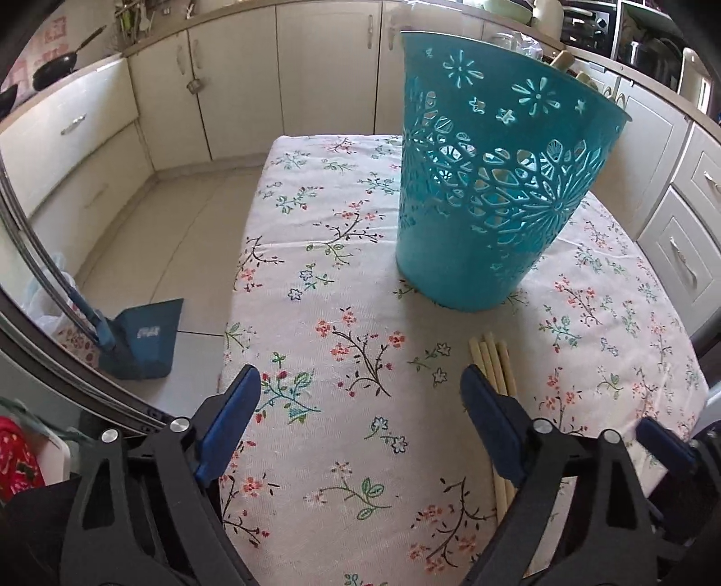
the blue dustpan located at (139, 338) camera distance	56.6cm.
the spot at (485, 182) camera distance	10.3cm.
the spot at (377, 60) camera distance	73.0cm.
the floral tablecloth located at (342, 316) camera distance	17.5cm.
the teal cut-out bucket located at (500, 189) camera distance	10.2cm.
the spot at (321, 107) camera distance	89.5cm.
